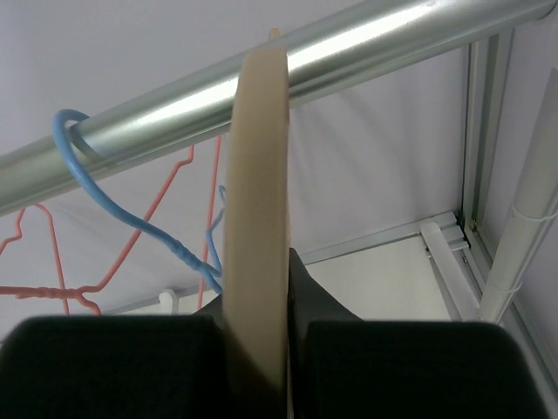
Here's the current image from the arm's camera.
Check if point [471, 131] is closer to camera than the metal rail @ [366, 45]. Write 1 for yes and 0 for no.
0
Distance, point [106, 140] to point [127, 175] (centimeters)? Use a full sentence.
The Euclidean distance from point [106, 140] to point [127, 175] measures 33.5 centimeters.
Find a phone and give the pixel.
The camera can't see the phone from here.
